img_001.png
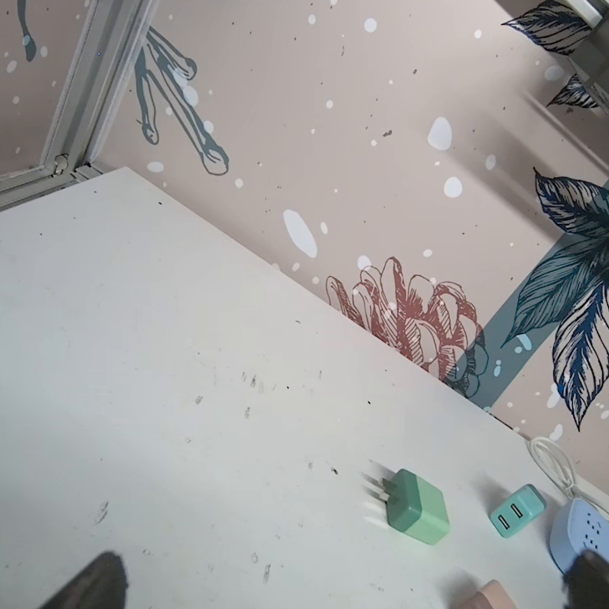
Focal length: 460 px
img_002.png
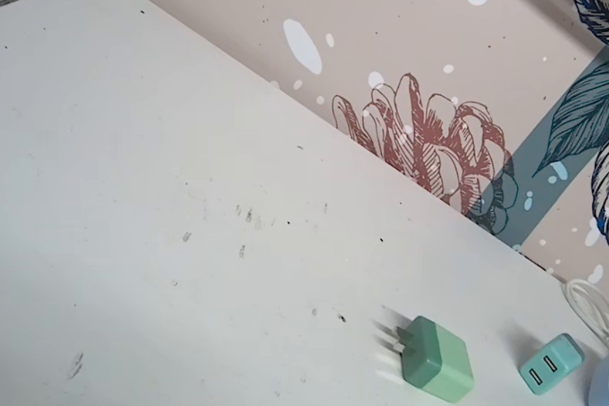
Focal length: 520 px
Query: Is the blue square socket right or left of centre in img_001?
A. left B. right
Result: B
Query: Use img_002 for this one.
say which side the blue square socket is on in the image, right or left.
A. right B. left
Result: A
